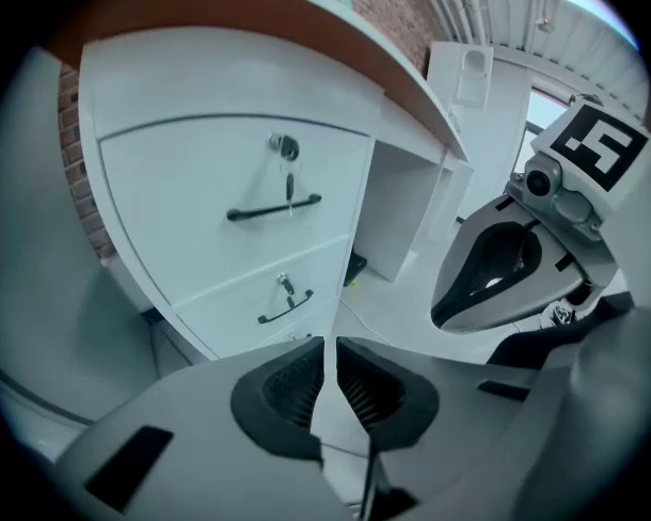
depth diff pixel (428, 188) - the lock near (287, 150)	448 mm.
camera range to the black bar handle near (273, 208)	152 mm.
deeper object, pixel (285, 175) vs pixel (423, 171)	Pixel (423, 171).
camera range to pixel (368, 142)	202 mm.
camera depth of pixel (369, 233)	864 mm.
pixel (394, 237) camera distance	770 mm.
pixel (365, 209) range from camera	825 mm.
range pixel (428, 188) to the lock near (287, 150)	674 mm.
